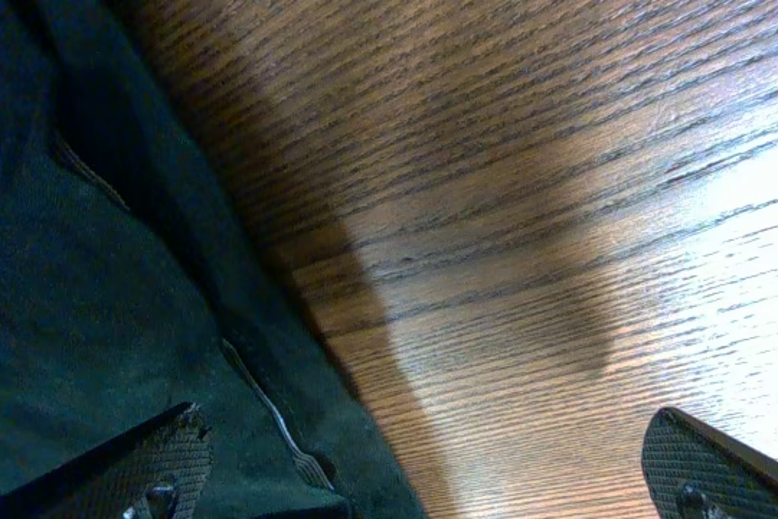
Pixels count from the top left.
How far sideways must you move the gripper to be aligned with the grey garment at (115, 289)?
left 80 mm
How far do you have to raise or lower the gripper, in its own frame, to point straight at the grey garment at (115, 289)?
up 14 mm
How far back from the lens is the grey garment at (115, 289)?
around 120 mm
